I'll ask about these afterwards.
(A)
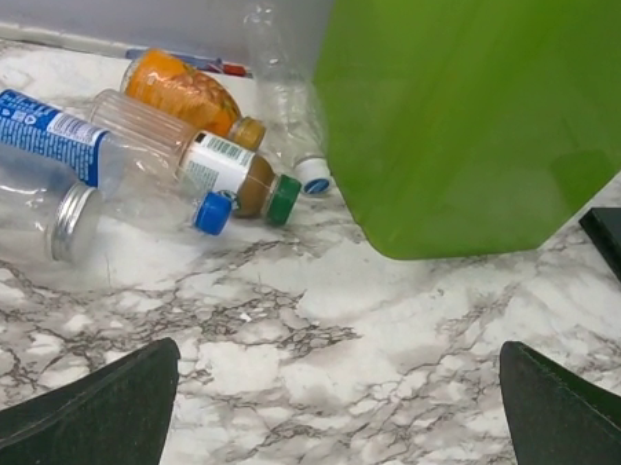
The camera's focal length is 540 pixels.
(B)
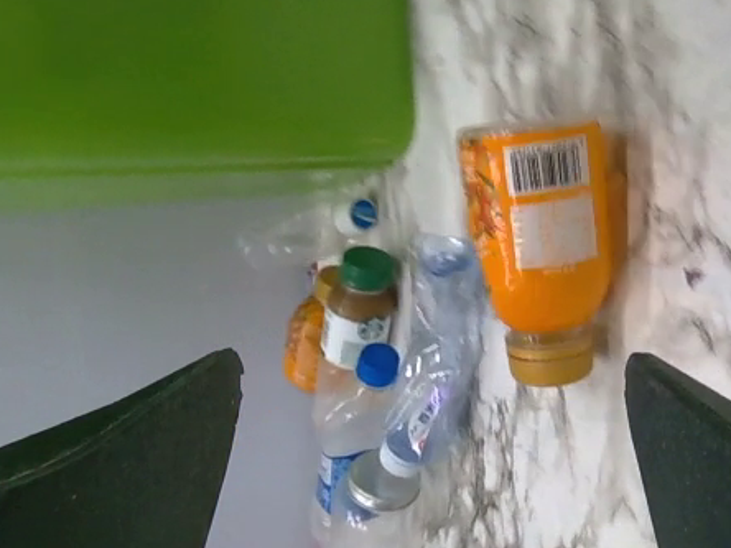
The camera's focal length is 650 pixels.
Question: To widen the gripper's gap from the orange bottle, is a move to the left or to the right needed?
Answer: left

